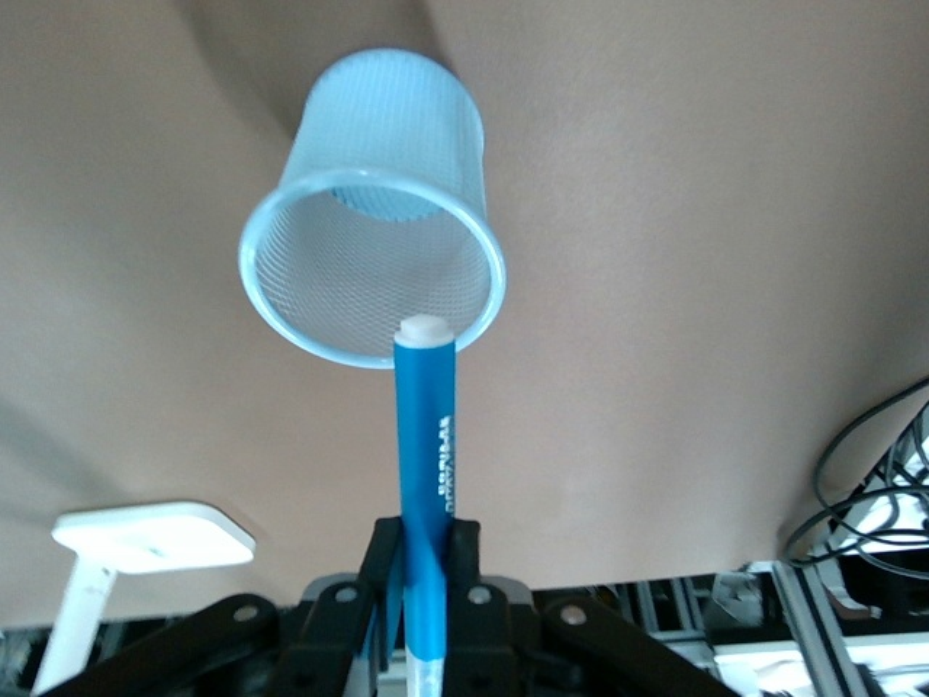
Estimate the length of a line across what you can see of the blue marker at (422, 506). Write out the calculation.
Actual size: about 1.4 cm
Endpoints: (401, 506), (453, 506)
Size in pixels = 453 - 401 = 52 px
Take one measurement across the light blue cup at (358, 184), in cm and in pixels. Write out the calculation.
Actual size: about 12.3 cm
Endpoints: (339, 61), (388, 368)
Size in pixels = sqrt((388 - 339)^2 + (368 - 61)^2) = 311 px
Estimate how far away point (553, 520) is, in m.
0.571
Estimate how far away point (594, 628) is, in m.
0.105
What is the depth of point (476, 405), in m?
0.412
